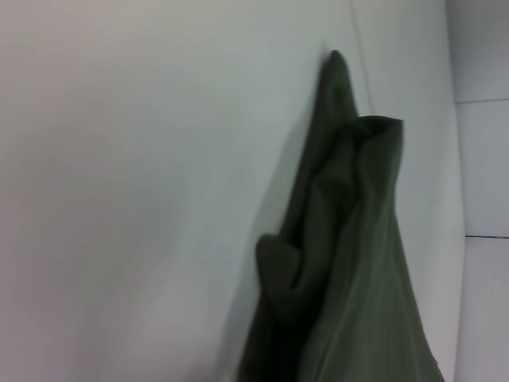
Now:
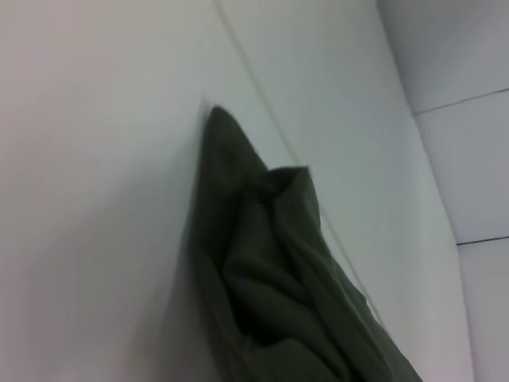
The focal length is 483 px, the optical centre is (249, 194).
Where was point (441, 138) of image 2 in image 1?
[475, 131]
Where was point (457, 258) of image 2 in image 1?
[463, 247]
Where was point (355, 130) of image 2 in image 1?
[412, 104]
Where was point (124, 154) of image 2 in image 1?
[276, 74]
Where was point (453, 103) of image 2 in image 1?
[495, 100]
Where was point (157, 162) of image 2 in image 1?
[292, 87]
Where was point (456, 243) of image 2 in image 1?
[465, 235]
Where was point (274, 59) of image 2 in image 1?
[370, 21]
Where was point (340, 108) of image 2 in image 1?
[405, 80]
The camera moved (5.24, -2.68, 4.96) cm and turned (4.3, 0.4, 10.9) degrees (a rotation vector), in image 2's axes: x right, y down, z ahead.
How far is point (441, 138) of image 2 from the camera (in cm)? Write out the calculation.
In image 1: (475, 131)
Lens distortion: small
Without the rotation = (475, 131) rotated by (-4.3, -0.4, -10.9) degrees = (456, 127)
Disparity in x = 456 - 441 = 15 px
Pixels from centre = 456 - 249 = 207 px
Depth = (focal length * move right - pixels from centre * move ahead) / disparity = (483 * 5.24 - 207 * 4.96) / 15 = (2530.92 - 1026.72) / 15 = 1504.2 / 15 = 100.3 cm
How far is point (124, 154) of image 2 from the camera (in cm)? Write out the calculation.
In image 1: (276, 74)
Lens distortion: small
Without the rotation = (276, 74) rotated by (-4.3, -0.4, -10.9) degrees = (253, 109)
Disparity in x = 253 - 124 = 129 px
Pixels from centre = 253 - 249 = 4 px
Depth = (focal length * move right - pixels from centre * move ahead) / disparity = (483 * 5.24 - 4 * 4.96) / 129 = (2530.92 - 19.84) / 129 = 2511.08 / 129 = 19.5 cm
